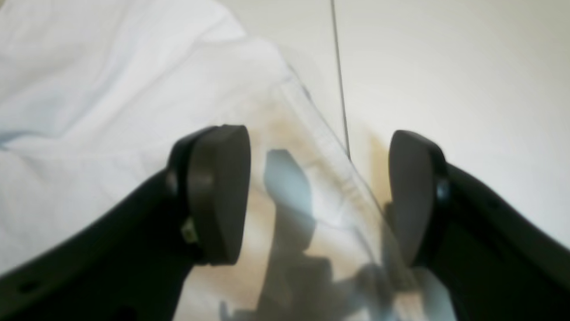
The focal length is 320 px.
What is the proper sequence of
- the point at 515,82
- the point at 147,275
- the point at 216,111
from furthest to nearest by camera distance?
1. the point at 216,111
2. the point at 515,82
3. the point at 147,275

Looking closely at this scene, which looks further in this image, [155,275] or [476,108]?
[476,108]

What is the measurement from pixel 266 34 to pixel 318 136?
0.06 metres

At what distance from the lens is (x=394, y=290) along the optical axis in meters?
0.14

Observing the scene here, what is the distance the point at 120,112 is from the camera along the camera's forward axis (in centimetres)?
20.8

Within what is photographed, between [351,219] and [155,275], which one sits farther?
[351,219]

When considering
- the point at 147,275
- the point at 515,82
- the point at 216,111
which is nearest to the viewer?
the point at 147,275

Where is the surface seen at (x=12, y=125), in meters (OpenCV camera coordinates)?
(-0.183, -0.023, 0.234)

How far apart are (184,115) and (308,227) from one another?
96 millimetres

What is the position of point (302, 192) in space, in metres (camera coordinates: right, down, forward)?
(0.009, 0.017, 0.163)

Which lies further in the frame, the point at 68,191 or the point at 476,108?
the point at 68,191

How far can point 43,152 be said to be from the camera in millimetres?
227

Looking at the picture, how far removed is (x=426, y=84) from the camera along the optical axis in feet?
0.48

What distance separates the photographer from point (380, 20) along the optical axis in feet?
0.51

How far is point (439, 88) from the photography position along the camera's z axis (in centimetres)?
14.5

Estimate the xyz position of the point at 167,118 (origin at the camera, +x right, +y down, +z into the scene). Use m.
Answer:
(-0.067, -0.024, 0.195)

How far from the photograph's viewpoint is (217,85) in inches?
7.28

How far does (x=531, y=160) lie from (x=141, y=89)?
21.0 centimetres

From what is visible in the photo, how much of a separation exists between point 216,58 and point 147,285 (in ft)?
0.46

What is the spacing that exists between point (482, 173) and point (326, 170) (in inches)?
2.82

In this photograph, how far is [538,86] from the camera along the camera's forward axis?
0.427ft

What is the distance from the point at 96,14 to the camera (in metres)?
0.22

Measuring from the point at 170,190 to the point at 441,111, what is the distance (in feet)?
0.40
